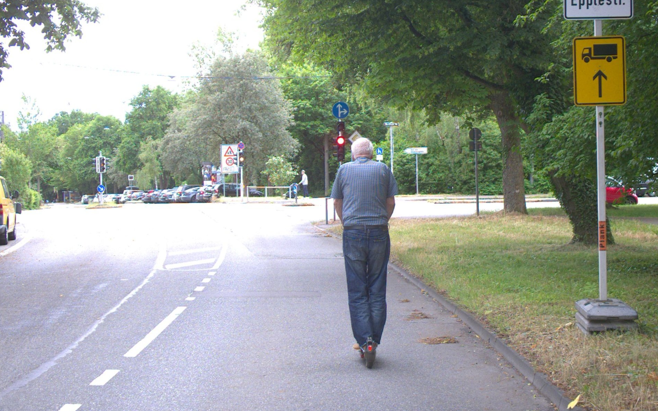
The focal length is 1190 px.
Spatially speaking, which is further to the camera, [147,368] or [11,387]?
[147,368]

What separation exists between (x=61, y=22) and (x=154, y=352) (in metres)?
13.0

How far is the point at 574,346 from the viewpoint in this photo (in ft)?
32.4

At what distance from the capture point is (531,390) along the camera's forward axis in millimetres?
8844

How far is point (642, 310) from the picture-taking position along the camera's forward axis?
12.0 metres

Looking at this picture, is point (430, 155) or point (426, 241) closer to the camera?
point (426, 241)

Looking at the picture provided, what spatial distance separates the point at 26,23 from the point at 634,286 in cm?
1314

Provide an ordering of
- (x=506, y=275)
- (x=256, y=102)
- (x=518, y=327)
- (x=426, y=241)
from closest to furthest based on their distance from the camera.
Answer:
(x=518, y=327) → (x=506, y=275) → (x=426, y=241) → (x=256, y=102)

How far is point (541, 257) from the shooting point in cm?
1899

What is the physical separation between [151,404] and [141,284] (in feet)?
32.6

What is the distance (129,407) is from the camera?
814 centimetres

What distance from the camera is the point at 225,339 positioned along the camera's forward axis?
38.6 ft

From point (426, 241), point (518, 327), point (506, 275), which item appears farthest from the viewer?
point (426, 241)

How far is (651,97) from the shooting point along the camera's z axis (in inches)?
470

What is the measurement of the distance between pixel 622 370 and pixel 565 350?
1.42m

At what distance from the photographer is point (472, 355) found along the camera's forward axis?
10.7m

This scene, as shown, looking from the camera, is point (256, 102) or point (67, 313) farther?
point (256, 102)

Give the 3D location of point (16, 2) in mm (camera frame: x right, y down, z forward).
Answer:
(-6408, -4149, 24339)

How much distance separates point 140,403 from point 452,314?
666 centimetres

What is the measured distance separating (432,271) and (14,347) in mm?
8592

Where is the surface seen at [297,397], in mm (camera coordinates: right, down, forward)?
(-226, 1368, 8516)

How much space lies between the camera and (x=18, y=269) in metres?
22.1

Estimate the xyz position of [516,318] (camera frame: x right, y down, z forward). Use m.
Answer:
(1.91, 1.14, 12.07)
